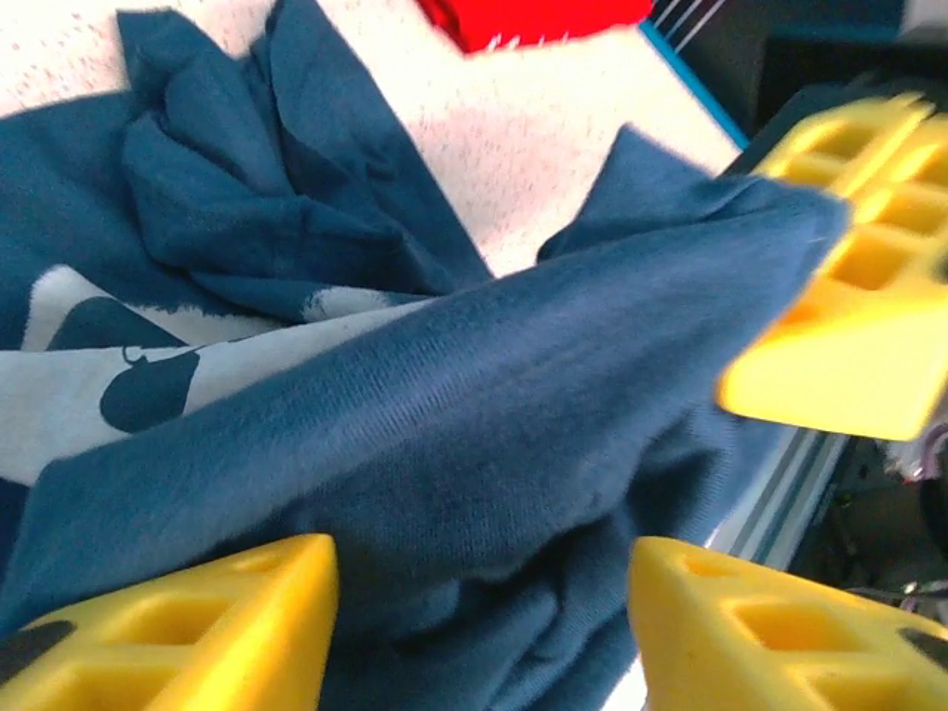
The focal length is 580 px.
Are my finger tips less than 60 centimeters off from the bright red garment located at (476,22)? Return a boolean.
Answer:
True
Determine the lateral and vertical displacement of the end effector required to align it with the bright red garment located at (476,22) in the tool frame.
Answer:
0.8 centimeters to the left / 9.9 centimeters up
